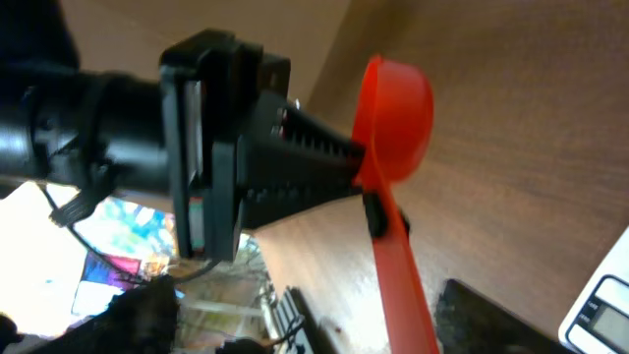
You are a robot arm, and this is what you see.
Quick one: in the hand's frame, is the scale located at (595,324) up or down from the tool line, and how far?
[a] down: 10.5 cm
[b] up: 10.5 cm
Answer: [a]
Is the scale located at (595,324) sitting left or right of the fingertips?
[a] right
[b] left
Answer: [a]
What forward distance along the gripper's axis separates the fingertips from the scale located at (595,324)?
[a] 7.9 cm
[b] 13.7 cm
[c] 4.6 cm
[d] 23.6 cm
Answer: [a]
